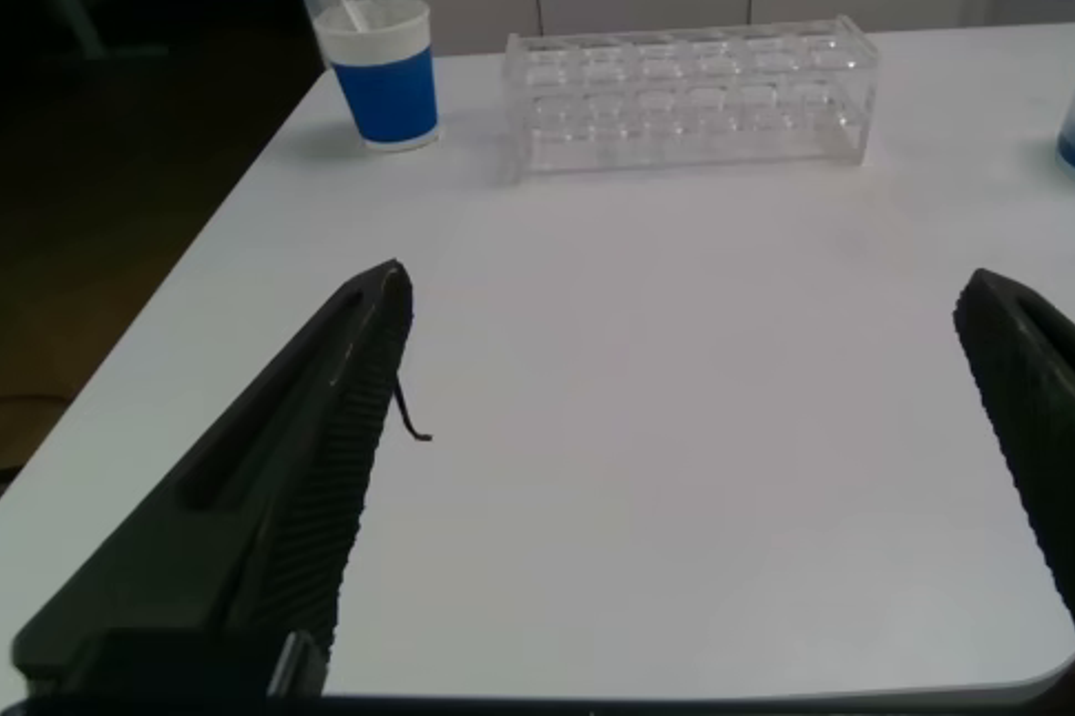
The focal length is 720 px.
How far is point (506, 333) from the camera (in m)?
0.37
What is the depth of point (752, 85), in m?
0.46
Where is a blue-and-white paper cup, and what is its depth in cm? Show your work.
Position in the image: (380, 58)
Opposite edges: (338, 77), (431, 70)
Apparent size = √((431 − 338)² + (77 − 70)²) = 93 px
Actual size ≈ 6.3 cm
Depth = focal length × actual size / apparent size = 720 × 6.3 / 93 = 48.8 cm
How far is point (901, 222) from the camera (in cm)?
42.8
